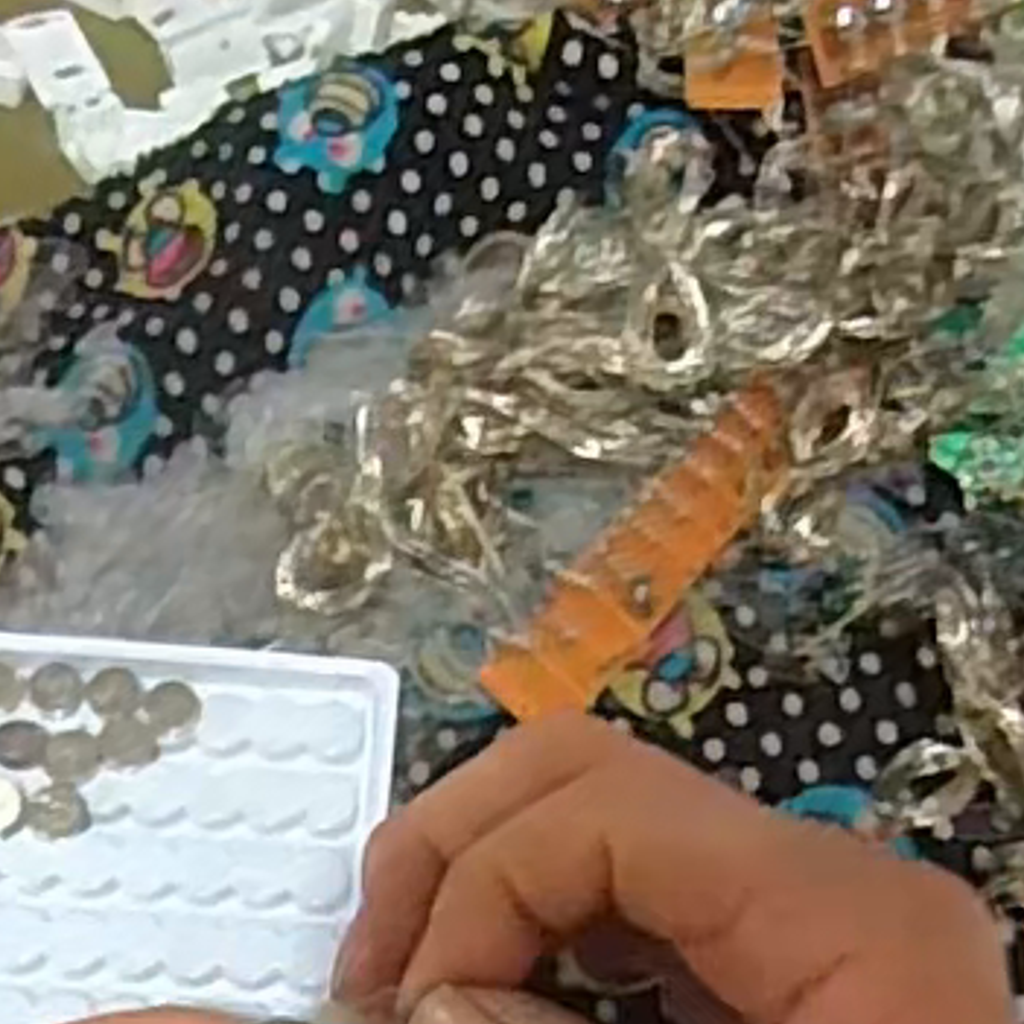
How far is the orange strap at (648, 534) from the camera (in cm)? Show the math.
Edges: (790, 408), (502, 711)
Real size ≈ 9.2 cm
Apparent size = √((790 − 502)² + (711 − 408)²) = 418 px
Focal length ≈ 1630 px
Depth = focal length × real size / apparent size = 1630 × 9.2 / 418 = 35.9 cm
